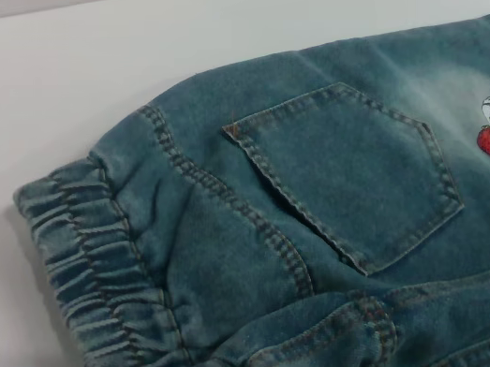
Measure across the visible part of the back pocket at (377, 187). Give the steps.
Real size: about 13.4 cm
Edges: (296, 97), (425, 239)
Size in pixels = sqrt((425 - 296)^2 + (239 - 97)^2) = 192 px
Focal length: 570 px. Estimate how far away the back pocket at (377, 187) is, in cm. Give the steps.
Depth = focal length * real size / size in pixels = 570 * 13.4 / 192 = 39.8 cm
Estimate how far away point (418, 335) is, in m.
0.304
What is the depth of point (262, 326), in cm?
28.5
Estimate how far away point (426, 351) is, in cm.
30.7
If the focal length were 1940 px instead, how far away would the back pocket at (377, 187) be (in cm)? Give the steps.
Depth = focal length * real size / size in pixels = 1940 * 13.4 / 192 = 135.4 cm
